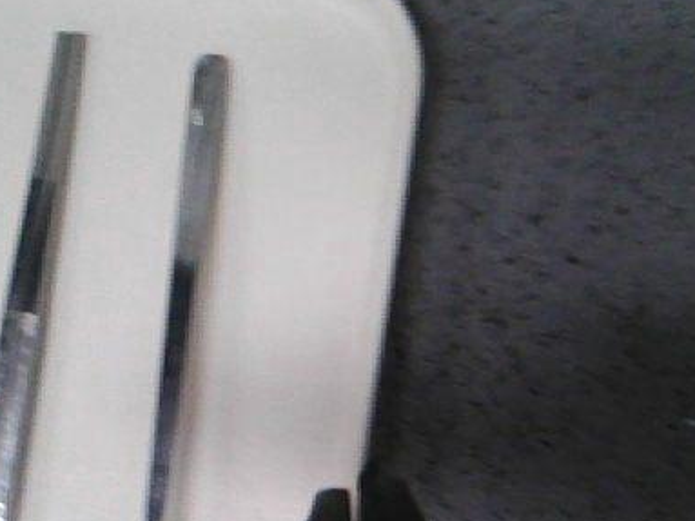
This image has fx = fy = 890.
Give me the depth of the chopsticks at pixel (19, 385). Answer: 23.5cm
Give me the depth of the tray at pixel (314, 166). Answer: 23.5cm
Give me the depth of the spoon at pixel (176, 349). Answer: 23.3cm
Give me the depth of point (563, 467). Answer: 22.2cm
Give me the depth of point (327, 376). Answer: 22.8cm
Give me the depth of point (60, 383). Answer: 23.5cm
